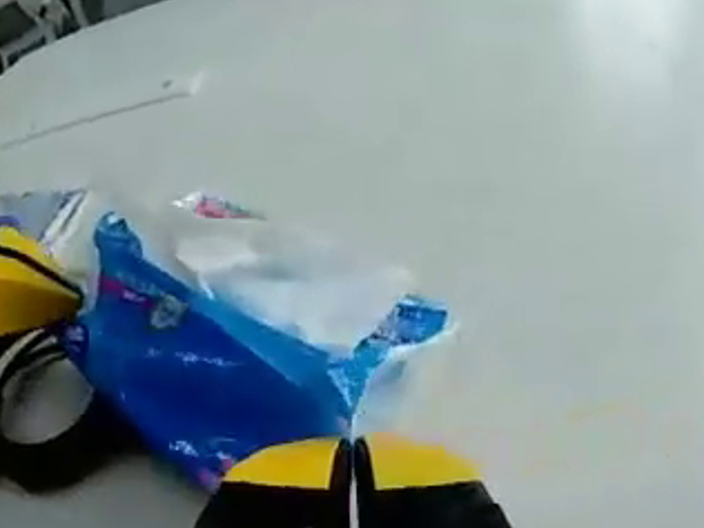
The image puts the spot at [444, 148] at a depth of 28.8 cm.
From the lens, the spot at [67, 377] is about 20.3 cm away.
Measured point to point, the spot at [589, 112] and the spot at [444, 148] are 11.8 cm apart.
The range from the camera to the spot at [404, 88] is 35.6 cm.
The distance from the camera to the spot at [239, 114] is 37.1 cm.
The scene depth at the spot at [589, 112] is 29.5 cm.
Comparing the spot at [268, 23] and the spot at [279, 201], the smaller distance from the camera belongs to the spot at [279, 201].
